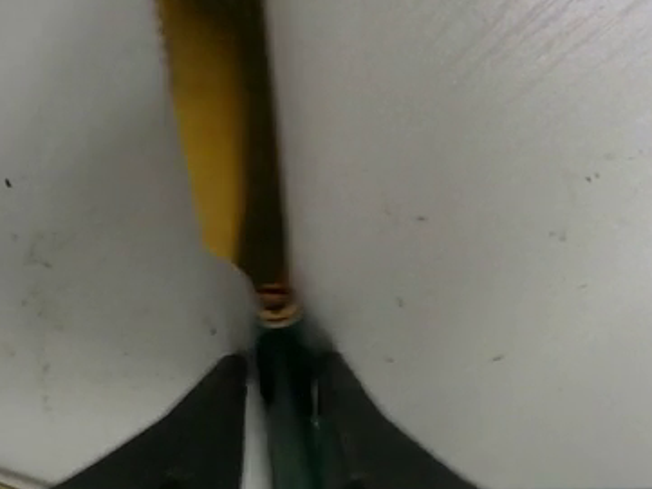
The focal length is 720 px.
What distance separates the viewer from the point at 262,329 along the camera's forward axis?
0.444 ft

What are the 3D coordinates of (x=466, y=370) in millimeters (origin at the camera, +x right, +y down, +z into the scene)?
(29, 26, 148)

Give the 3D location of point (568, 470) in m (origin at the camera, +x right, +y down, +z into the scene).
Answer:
(0.058, 0.054, 0.170)

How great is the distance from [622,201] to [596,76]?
2.4 cm

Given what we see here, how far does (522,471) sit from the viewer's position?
171 millimetres

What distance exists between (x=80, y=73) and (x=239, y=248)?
0.125 ft

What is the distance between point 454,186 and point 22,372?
9.9 cm

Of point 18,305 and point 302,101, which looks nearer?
point 302,101

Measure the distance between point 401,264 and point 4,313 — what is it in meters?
0.08

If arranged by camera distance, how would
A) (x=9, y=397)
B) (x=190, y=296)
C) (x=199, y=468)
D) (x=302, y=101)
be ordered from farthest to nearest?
(x=9, y=397) > (x=190, y=296) > (x=302, y=101) > (x=199, y=468)

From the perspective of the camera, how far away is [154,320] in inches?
5.50

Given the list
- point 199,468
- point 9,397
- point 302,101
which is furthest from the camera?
point 9,397

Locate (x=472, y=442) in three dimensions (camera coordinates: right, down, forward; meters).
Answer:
(0.034, 0.046, 0.164)

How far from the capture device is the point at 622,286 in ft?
0.43

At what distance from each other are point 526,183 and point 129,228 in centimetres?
6.8

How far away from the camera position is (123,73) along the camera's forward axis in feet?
0.35

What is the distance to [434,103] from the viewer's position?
0.11 m

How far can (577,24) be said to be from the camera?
0.331 feet

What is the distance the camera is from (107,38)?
10.3cm

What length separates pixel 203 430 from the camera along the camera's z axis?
3.88 inches

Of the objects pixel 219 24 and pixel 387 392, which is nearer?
pixel 219 24

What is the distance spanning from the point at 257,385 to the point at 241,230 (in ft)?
0.13
